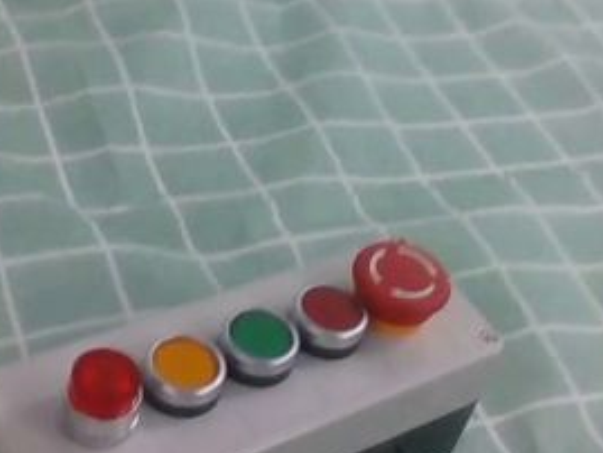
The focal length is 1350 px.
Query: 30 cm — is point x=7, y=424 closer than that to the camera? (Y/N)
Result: N
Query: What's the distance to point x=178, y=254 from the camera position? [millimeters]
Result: Close to 628 mm.
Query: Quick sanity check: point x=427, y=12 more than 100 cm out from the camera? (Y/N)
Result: N
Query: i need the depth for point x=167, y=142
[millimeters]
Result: That's 689 mm.
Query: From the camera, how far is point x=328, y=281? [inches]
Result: Roughly 20.8 in from the viewpoint.
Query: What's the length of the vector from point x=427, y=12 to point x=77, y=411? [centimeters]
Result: ~46.4 cm
